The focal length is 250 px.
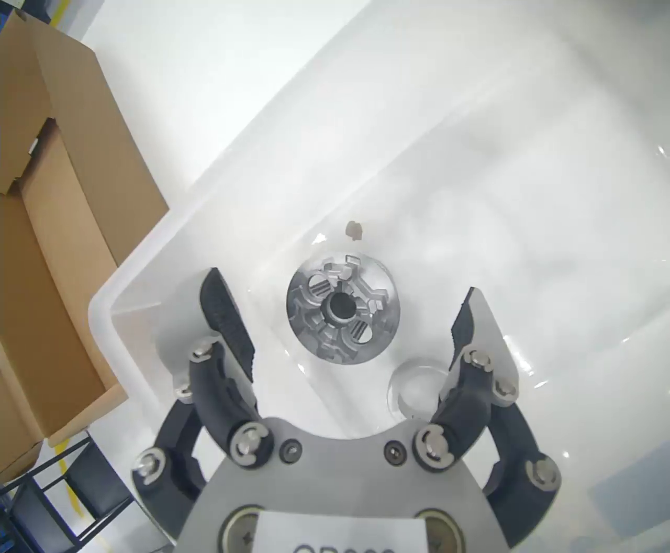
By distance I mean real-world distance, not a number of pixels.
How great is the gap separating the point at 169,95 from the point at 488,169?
0.801ft

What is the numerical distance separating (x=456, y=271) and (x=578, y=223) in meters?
0.070

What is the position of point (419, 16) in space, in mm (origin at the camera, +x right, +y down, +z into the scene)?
(52, -154, 136)

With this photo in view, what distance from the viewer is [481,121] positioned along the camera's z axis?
136mm

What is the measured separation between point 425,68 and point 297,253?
138 mm

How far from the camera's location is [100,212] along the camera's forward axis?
151mm

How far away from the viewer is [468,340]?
9.6 cm

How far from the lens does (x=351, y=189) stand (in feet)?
0.535

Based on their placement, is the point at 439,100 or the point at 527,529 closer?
the point at 527,529

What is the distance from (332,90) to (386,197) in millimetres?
77

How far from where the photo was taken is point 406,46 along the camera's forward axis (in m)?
0.140

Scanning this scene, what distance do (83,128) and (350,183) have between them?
0.197 meters

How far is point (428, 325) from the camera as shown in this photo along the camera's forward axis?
0.527 ft

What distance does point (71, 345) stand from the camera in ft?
0.869

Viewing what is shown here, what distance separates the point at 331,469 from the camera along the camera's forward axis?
0.058 meters

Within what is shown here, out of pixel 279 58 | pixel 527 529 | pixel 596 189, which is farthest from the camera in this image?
pixel 279 58

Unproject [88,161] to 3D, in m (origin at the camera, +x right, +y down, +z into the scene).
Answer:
(-0.165, -0.079, 0.159)

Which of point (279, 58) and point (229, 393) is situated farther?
point (279, 58)

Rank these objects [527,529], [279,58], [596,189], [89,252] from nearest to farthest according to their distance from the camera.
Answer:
[527,529] < [596,189] < [279,58] < [89,252]

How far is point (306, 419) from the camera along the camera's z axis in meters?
0.195

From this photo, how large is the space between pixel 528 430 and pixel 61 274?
0.424 m

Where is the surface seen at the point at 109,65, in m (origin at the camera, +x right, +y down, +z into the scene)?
(-0.204, -0.197, 0.208)
